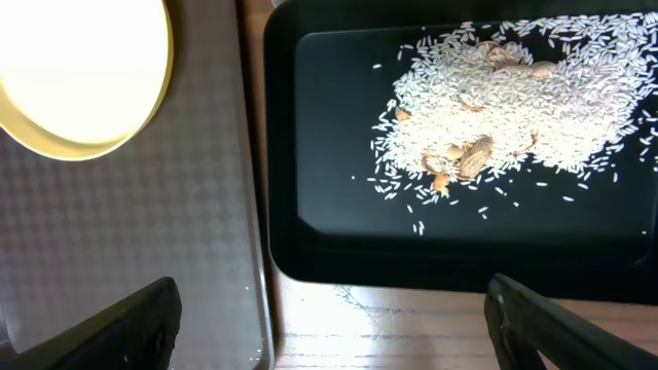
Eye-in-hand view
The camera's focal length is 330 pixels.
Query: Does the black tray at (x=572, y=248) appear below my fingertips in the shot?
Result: no
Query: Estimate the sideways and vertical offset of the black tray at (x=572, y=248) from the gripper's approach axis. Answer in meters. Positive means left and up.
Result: (-0.173, -0.067)
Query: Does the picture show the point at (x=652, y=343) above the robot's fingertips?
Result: no
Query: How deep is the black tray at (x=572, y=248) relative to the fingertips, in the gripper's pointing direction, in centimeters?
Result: 12.3
